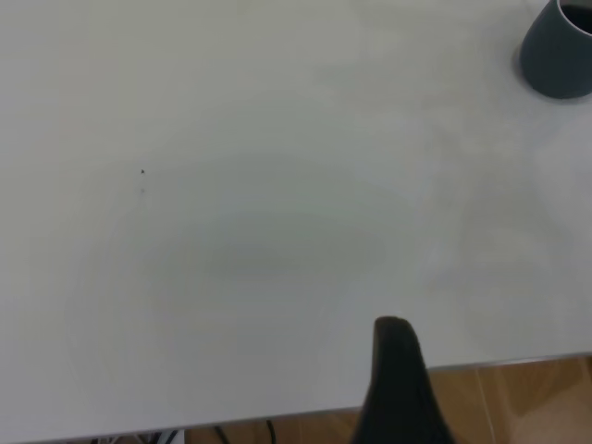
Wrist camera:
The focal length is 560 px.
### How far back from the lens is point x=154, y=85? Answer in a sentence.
The range from the camera to point x=154, y=85 is 0.581 m.

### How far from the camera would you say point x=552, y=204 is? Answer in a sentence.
The range from the camera to point x=552, y=204 is 0.542 m.

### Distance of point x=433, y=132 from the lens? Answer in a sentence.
Point x=433, y=132 sits 0.570 m from the camera.

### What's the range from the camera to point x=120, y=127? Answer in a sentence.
The photo places point x=120, y=127 at a depth of 0.559 m.

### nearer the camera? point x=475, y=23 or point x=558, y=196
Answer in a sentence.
Weighing point x=475, y=23 against point x=558, y=196 for camera distance, the nearer is point x=558, y=196.

